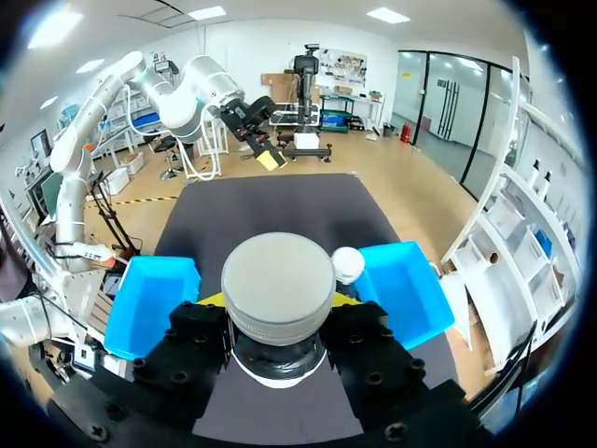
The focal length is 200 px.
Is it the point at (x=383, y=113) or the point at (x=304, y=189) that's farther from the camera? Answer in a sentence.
Looking at the point at (x=383, y=113) and the point at (x=304, y=189), the one further back is the point at (x=383, y=113).
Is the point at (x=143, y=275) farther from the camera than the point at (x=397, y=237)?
no
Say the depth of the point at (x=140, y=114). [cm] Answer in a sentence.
The distance between the lens and the point at (x=140, y=114) is 288.6 cm.
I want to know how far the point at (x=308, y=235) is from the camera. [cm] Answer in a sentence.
The distance between the lens and the point at (x=308, y=235) is 51.4 cm.
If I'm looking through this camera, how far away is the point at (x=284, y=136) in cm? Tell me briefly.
The point at (x=284, y=136) sits 273.9 cm from the camera.
